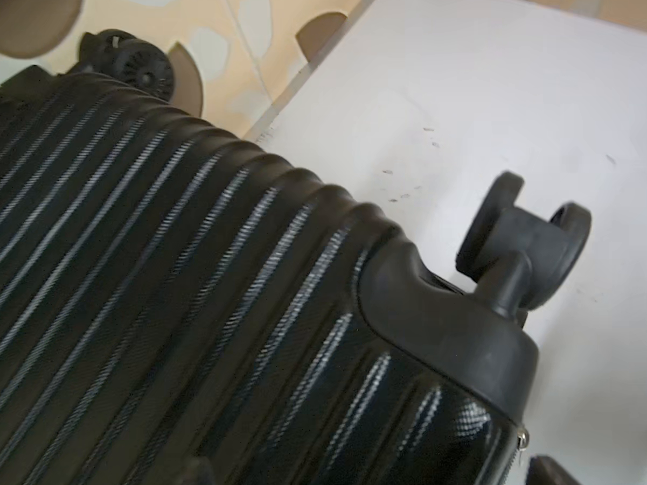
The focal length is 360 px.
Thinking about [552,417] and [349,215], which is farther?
[552,417]

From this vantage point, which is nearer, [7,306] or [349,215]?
[349,215]

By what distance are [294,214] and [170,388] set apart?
8.2 centimetres

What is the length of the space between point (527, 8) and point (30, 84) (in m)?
0.527

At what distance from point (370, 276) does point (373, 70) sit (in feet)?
1.377

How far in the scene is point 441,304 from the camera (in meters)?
0.126

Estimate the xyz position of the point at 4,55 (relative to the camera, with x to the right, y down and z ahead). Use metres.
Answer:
(-0.260, -0.143, 0.346)

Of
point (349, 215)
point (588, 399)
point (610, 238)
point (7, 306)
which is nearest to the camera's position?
point (349, 215)

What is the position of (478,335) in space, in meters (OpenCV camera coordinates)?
(0.053, 0.030, 0.116)

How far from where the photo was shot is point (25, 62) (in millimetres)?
356

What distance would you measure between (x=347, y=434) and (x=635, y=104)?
453mm

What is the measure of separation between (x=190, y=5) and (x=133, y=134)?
0.273 meters

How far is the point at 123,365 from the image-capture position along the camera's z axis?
0.520 feet

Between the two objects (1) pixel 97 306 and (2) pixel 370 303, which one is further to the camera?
(1) pixel 97 306

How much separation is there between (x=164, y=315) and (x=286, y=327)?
0.057 meters

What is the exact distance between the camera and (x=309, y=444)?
12.0 centimetres

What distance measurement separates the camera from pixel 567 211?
132 mm

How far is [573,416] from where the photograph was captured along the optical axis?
0.864 feet

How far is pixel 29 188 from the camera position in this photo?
0.224m

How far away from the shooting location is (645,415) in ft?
0.811

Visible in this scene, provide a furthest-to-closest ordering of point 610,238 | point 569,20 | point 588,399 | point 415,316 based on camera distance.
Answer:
point 569,20, point 610,238, point 588,399, point 415,316

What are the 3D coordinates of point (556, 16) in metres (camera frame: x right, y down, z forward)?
(0.294, -0.265, 0.438)

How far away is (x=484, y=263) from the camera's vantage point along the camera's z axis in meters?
0.132
